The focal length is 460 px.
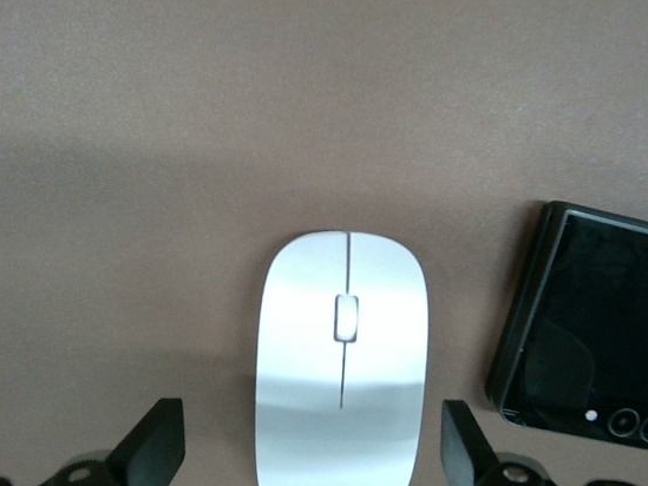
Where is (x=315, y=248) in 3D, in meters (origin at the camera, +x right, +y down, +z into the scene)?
(-0.003, 0.002, 0.149)

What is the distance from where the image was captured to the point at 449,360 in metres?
0.171

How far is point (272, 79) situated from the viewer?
0.154 m

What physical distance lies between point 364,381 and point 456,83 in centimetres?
10.5

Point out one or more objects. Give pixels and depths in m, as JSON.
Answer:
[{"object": "black phone", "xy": [606, 322], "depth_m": 0.159}, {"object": "white mouse", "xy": [339, 369], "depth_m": 0.147}]

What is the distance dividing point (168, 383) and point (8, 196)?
0.085 m

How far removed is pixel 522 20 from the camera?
0.497ft

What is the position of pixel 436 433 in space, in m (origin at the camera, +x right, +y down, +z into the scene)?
(0.044, 0.075, 0.177)

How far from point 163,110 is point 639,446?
0.215 metres

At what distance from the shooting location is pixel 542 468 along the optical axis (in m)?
0.169

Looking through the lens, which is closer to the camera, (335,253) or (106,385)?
(335,253)

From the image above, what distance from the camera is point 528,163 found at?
0.159m

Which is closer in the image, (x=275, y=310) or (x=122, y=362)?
(x=275, y=310)

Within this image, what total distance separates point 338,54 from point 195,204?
2.75 inches

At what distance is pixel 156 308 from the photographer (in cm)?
16.6

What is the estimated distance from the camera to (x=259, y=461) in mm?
156

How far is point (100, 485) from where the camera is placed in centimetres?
10.4
